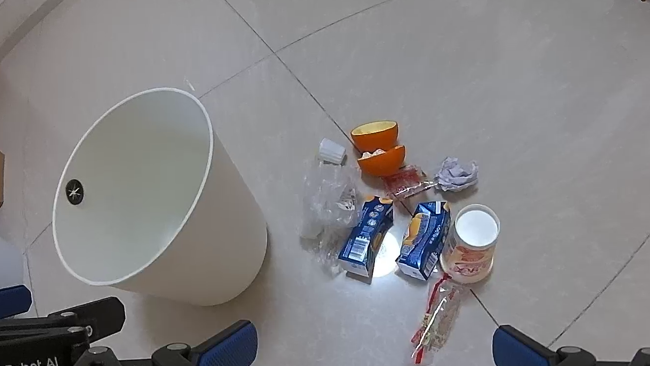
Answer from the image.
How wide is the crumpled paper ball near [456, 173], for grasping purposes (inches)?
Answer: 2.8 inches or so.
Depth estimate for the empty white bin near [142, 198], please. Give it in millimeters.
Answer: 485 millimeters, roughly.
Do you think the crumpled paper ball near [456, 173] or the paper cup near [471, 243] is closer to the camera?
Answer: The paper cup is the nearer one.
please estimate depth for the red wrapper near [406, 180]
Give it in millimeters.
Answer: Somewhere near 587 millimeters.
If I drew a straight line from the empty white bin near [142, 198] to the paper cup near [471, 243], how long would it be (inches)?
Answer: Straight line: 19.1 inches.
